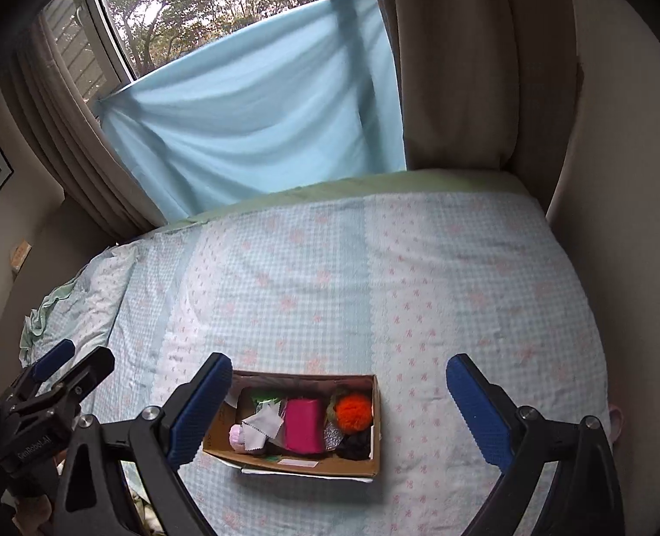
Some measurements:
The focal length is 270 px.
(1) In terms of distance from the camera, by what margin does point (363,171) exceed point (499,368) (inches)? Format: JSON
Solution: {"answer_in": 26.5}
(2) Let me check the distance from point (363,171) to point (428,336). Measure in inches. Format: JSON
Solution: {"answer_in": 31.8}
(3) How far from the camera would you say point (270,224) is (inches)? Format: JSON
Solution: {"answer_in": 32.0}
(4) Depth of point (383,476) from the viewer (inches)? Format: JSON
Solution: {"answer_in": 14.0}
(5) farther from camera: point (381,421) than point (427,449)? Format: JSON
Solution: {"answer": true}
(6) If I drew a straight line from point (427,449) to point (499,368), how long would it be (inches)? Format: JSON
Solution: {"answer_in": 8.1}
